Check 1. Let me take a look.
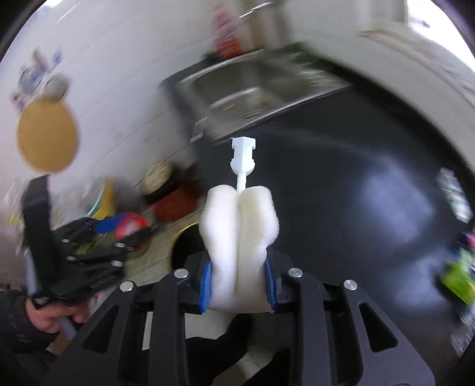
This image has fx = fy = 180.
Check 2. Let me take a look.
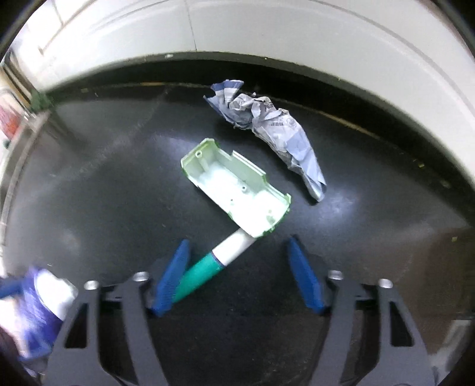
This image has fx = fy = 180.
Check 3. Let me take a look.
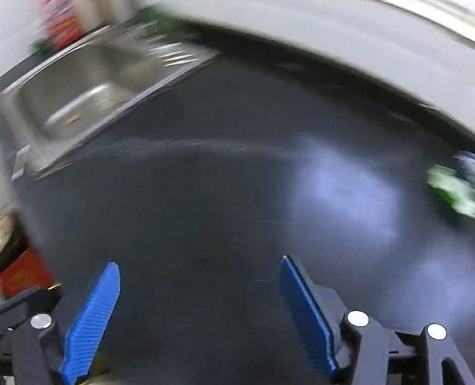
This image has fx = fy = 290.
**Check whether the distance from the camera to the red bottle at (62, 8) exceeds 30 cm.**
yes

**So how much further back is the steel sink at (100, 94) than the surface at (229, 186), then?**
43.4 cm

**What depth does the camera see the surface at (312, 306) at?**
8.8 cm

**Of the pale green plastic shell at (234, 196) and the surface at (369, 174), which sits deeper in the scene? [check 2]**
the surface at (369, 174)

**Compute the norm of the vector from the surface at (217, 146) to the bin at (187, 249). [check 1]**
43.7 cm

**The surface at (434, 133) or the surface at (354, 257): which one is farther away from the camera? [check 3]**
the surface at (434, 133)

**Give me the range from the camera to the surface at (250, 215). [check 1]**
11.1 cm

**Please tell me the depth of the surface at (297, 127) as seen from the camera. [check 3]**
40.4 cm

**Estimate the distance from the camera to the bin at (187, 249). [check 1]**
63.5 cm

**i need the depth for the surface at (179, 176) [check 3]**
36.2 cm

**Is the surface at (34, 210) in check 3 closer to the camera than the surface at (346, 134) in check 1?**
no

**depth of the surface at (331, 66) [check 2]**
12.6 cm

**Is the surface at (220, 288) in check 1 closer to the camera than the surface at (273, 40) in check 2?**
yes

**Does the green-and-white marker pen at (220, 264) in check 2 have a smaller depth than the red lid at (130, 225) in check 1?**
yes

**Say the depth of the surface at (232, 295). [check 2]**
12.0 cm

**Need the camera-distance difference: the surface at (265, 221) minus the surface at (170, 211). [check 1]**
-99.7 cm

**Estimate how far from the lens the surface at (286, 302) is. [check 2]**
11.6 cm

